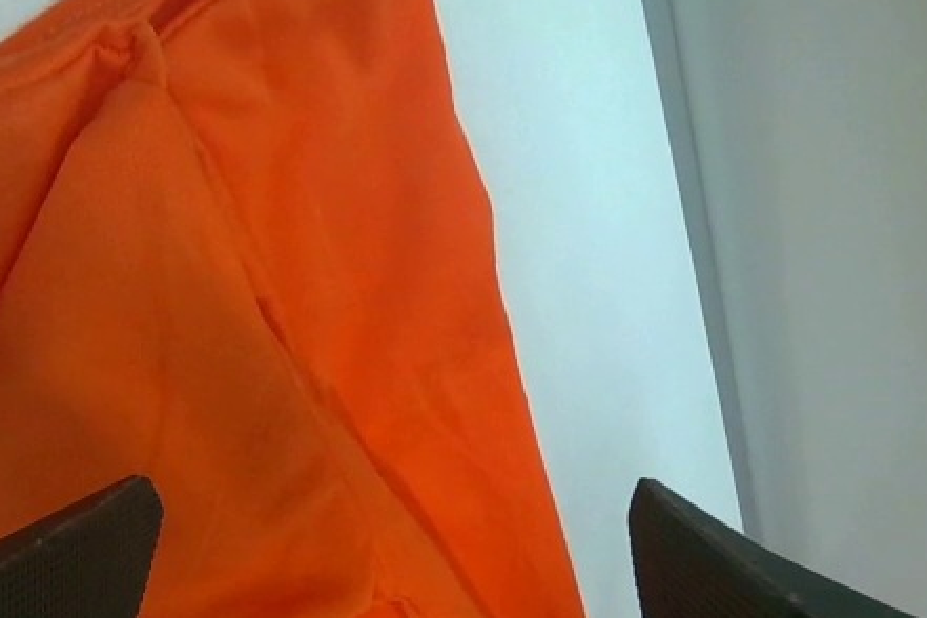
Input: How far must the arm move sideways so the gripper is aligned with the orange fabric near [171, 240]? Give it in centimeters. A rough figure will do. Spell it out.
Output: five centimetres left
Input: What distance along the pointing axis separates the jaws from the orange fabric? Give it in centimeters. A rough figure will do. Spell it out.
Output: seven centimetres
